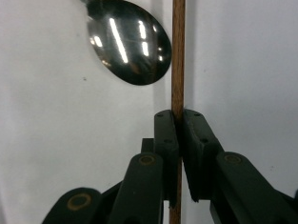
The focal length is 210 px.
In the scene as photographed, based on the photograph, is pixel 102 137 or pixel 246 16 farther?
pixel 102 137

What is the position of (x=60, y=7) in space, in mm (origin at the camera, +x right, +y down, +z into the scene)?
(-50, -59, 119)

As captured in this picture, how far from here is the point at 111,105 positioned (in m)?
0.12

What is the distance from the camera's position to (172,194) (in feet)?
0.24

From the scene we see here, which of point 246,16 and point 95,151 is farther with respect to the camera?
point 95,151

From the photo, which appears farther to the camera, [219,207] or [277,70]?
[277,70]

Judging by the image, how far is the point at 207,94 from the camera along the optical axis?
0.383 ft

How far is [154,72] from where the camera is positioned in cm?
11.7

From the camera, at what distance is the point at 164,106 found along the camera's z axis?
121 millimetres

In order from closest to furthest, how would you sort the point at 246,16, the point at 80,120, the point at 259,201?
the point at 259,201, the point at 246,16, the point at 80,120

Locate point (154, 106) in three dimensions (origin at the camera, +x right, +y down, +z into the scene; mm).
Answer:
(4, -3, 122)

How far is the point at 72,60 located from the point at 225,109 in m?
0.09

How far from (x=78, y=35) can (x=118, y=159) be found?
77 mm

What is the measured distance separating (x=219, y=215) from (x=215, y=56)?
81 mm

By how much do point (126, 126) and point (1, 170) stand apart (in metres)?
0.09

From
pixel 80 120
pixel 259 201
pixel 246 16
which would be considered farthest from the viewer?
pixel 80 120

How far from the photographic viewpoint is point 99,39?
0.389 ft

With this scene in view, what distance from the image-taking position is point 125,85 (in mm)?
122

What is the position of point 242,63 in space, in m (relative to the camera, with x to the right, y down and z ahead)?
(0.052, -0.027, 0.112)

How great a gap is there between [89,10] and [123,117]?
0.207ft

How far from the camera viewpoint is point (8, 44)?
0.13 meters

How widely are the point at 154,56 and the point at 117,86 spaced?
0.03m

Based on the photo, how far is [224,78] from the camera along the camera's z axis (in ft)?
0.38
